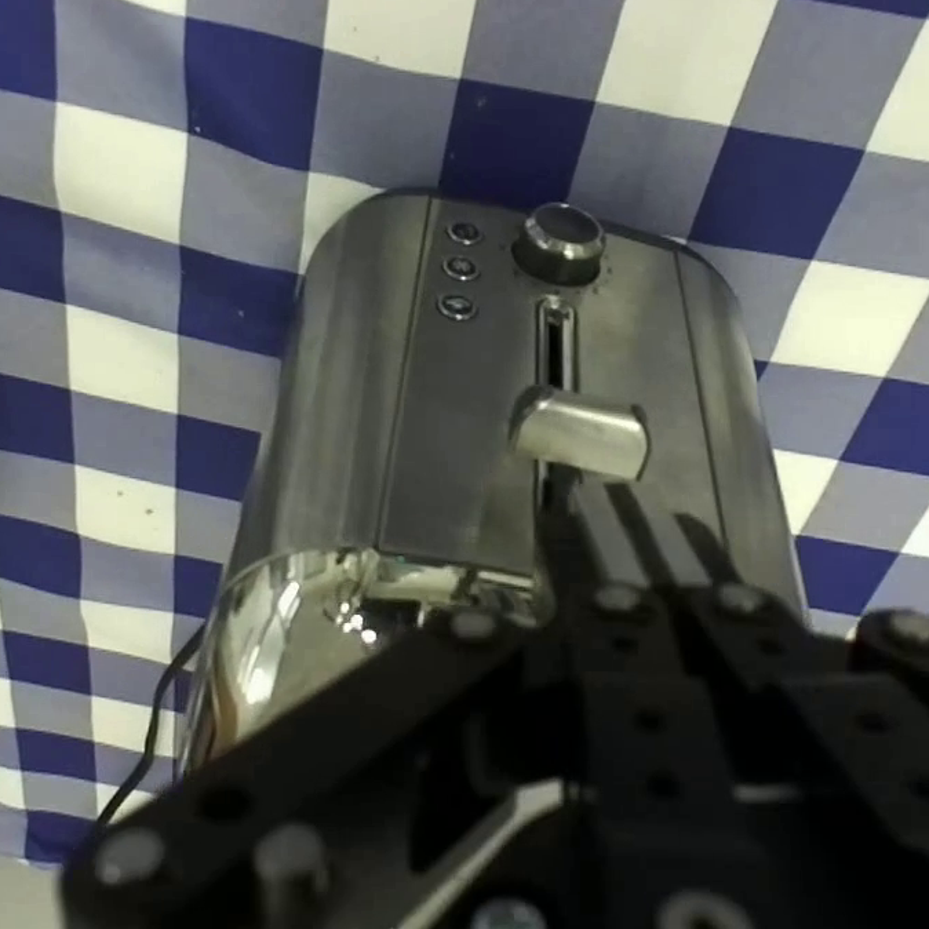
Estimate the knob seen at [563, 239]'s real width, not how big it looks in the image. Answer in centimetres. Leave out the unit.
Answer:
2.6
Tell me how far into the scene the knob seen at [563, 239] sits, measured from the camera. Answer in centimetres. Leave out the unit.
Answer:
29.1
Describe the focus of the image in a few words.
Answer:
Slightly soft, with a blurry gripper in the foreground
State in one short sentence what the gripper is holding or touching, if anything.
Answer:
The gripper's closed fingertips appear to be at or just below the toaster's lever, and nothing is visibly held between them.
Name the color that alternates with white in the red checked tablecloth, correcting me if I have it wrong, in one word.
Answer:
Blue
